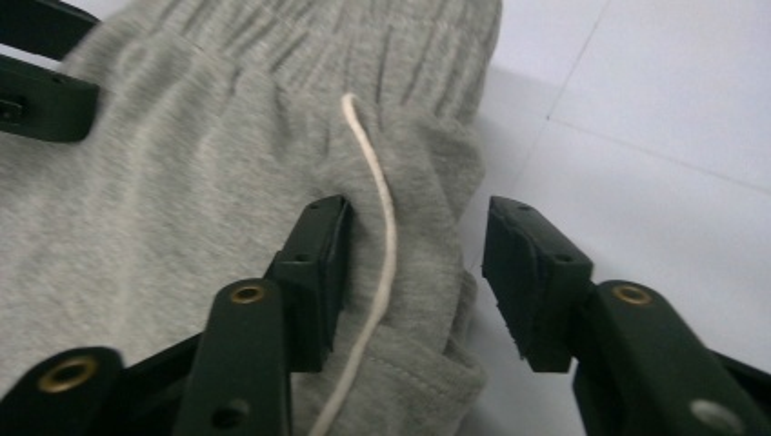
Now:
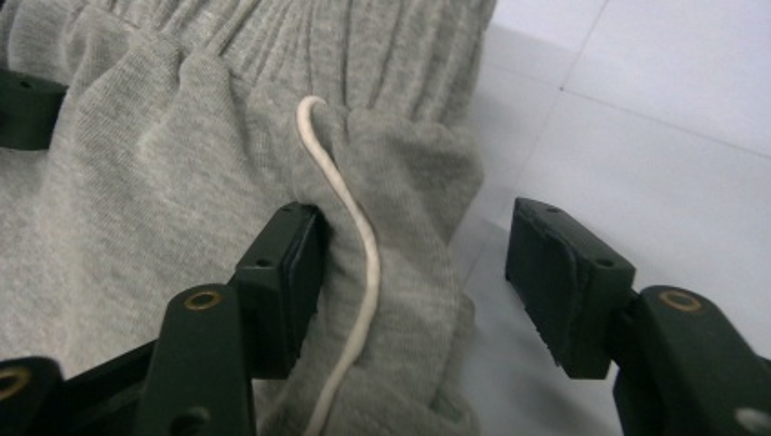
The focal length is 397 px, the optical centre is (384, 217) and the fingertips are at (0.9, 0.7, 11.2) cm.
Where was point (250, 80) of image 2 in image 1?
[292, 93]
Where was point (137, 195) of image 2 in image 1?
[194, 187]
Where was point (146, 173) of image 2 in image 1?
[202, 167]
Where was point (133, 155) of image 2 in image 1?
[192, 153]
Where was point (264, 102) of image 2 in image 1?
[304, 107]
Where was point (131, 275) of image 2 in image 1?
[190, 254]
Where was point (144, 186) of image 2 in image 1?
[200, 178]
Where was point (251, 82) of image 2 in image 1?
[293, 94]
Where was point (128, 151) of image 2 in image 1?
[188, 149]
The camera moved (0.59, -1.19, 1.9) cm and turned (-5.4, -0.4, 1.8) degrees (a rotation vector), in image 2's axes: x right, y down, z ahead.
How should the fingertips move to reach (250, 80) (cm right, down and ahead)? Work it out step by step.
Same point in image 1: (292, 93)
Lens distortion: small
With the camera's turn undone = (292, 93) rotated by (5.4, 0.4, -1.8) degrees = (287, 54)
Shift in x = 287 - 250 = 37 px
Pixels from centre = 287 - 384 = -97 px
Depth = (focal length * move right - pixels from centre * move ahead) / shift = (397 * 0.59 - (-97) * 1.9) / 37 = (234.23 - (-184.3)) / 37 = 418.53 / 37 = 11.3 cm
Right of the camera = (x - centre x) * depth / focal length = (250 - 384) * 11.3 / 397 = -3.8 cm
Down from the camera = (y - centre y) * depth / focal length = (80 - 217) * 11.3 / 397 = -3.9 cm
Offset = (right, down, depth) - fingertips = (-3.8, -3.9, 11.3) - (0.9, 0.7, 11.2) = (-4.7, -4.6, 0.1) cm
Between the fingers? no
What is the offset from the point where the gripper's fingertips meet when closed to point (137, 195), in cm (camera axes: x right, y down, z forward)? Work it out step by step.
Same point in image 1: (194, 187)
Lens distortion: small
With the camera's turn undone = (194, 187) rotated by (5.4, 0.4, -1.8) degrees = (194, 155)
Shift in x = 194 - 137 = 57 px
Pixels from centre = 194 - 384 = -190 px
Depth = (focal length * move right - pixels from centre * move ahead) / shift = (397 * 0.59 - (-190) * 1.9) / 57 = (234.23 - (-361)) / 57 = 595.23 / 57 = 10.4 cm
Right of the camera = (x - centre x) * depth / focal length = (137 - 384) * 10.4 / 397 = -6.5 cm
Down from the camera = (y - centre y) * depth / focal length = (195 - 217) * 10.4 / 397 = -0.6 cm
Offset = (right, down, depth) - fingertips = (-6.5, -0.6, 10.4) - (0.9, 0.7, 11.2) = (-7.4, -1.3, -0.8) cm
Between the fingers? no
